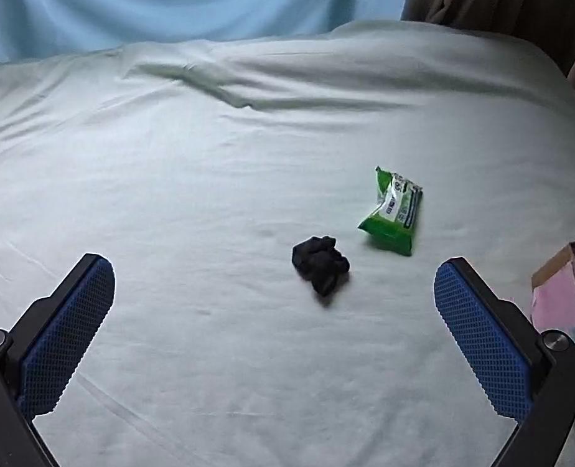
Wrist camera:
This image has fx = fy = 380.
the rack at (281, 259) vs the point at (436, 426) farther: can't see any rack
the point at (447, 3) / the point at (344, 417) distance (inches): 28.4
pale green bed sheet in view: yes
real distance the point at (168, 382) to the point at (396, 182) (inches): 14.4
